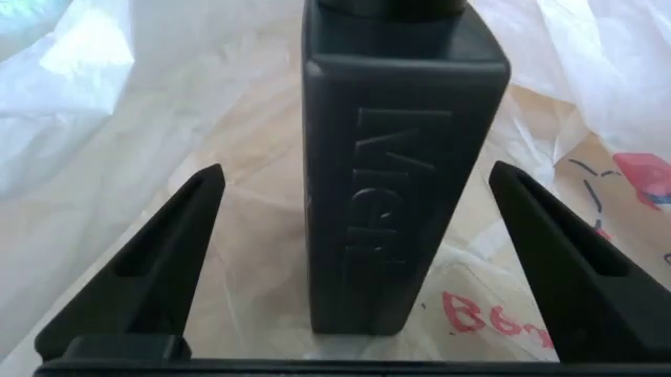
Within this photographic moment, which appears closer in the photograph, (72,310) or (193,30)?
(72,310)

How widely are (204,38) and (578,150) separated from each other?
24.0 centimetres

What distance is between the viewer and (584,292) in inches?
3.03

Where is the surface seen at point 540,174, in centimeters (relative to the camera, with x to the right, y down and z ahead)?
(9.5, -0.7, 15.8)

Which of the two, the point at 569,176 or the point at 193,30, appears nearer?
the point at 569,176

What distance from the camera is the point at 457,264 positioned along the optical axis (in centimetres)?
12.5

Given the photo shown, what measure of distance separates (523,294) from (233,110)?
0.161m

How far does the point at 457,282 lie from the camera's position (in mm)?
121

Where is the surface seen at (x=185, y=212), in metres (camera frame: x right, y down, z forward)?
(-0.041, 0.006, 0.096)

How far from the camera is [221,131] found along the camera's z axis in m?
0.176

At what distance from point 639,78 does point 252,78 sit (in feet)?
0.634

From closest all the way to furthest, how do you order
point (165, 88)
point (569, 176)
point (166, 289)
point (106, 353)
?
1. point (106, 353)
2. point (166, 289)
3. point (569, 176)
4. point (165, 88)

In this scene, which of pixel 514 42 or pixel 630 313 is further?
pixel 514 42

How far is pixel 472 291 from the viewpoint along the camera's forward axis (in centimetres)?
11.9

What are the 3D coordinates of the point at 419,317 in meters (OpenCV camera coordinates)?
(0.030, 0.044, 0.117)

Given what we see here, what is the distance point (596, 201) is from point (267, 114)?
15.9 centimetres

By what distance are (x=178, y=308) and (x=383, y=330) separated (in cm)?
6.4

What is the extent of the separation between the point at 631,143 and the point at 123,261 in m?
0.198

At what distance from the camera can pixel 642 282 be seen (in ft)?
0.245

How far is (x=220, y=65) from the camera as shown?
0.726ft

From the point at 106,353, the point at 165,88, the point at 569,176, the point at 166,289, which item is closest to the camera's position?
the point at 106,353

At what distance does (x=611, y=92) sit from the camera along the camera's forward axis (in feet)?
0.504

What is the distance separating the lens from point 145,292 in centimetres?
7.0
